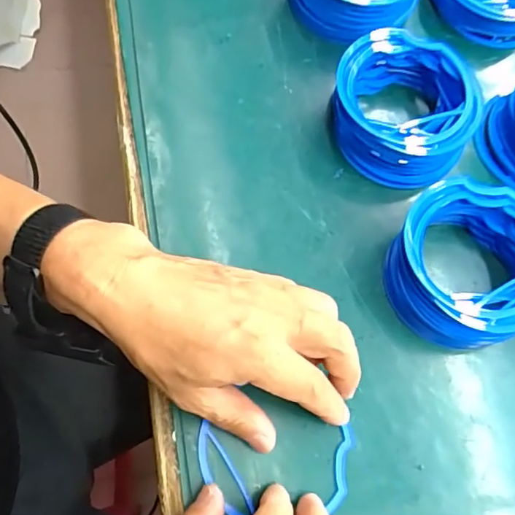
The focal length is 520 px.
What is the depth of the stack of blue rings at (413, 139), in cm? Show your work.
Opposite edges: (401, 28), (401, 190)
Actual span ≈ 11.4 cm
Span in the image = 190 - 28 = 162 px
Depth = focal length × actual span / span in the image = 520 × 11.4 / 162 = 36.6 cm
